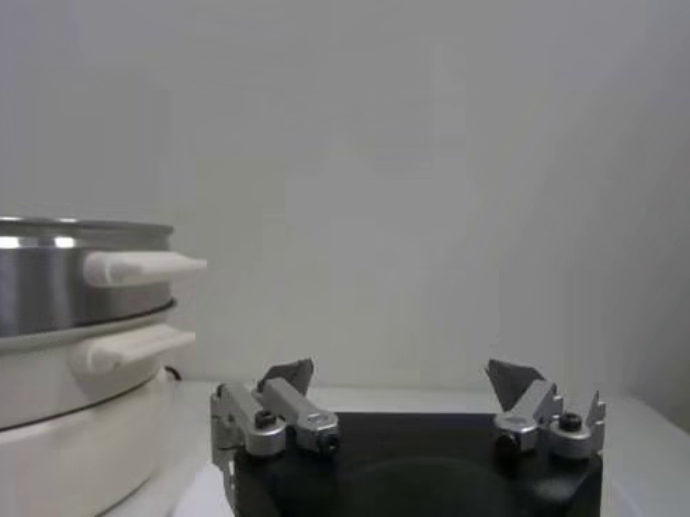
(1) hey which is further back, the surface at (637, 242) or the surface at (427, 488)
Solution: the surface at (637, 242)
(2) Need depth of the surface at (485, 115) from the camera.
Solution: 23.3 inches
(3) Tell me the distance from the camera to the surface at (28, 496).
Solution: 12.1 inches
